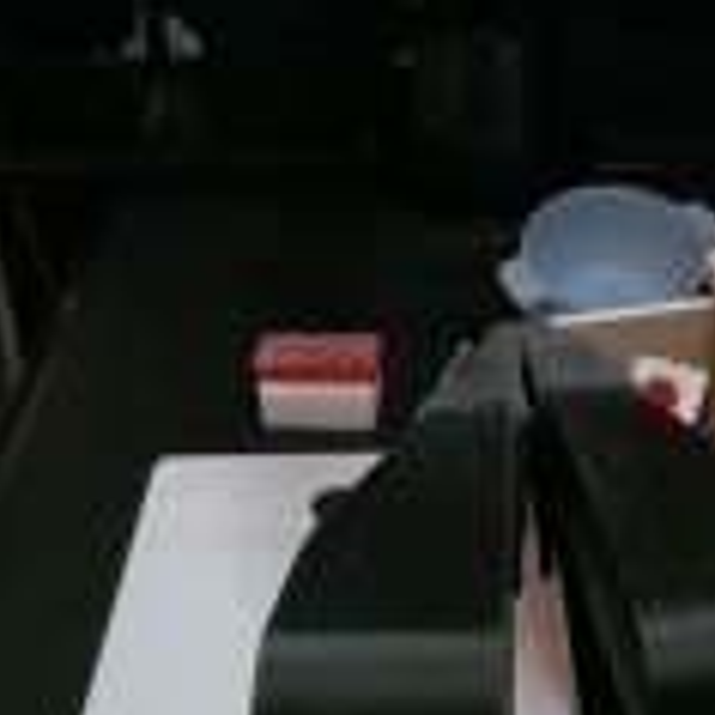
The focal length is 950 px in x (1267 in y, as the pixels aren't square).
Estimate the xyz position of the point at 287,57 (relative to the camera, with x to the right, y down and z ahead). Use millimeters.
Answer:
(-70, -229, 967)

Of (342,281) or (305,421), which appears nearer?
(305,421)

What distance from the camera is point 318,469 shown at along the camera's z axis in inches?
22.68

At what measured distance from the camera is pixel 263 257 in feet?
2.412

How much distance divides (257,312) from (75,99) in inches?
14.00

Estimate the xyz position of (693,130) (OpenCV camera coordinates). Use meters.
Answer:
(0.296, -0.150, 0.800)

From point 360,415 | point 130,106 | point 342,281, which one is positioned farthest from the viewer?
point 130,106

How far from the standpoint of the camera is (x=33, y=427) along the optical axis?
2.048 ft

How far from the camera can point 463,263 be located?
70.7 centimetres

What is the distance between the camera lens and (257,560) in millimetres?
535

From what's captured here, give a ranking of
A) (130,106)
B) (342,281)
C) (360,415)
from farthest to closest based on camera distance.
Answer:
(130,106)
(342,281)
(360,415)

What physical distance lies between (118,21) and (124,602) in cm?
60.1

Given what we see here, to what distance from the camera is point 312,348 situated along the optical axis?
24.05 inches

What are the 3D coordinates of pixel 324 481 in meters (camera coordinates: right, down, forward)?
(-0.018, 0.054, 0.569)

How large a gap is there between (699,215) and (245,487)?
34.7cm

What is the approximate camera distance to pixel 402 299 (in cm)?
68.5

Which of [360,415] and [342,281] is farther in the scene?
[342,281]

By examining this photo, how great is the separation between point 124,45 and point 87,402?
455 millimetres

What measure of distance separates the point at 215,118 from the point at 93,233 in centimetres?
16.5

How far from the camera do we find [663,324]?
0.494 metres

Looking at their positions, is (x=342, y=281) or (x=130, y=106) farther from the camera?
(x=130, y=106)

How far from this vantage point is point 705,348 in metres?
0.497

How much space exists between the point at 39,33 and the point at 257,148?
1.019ft
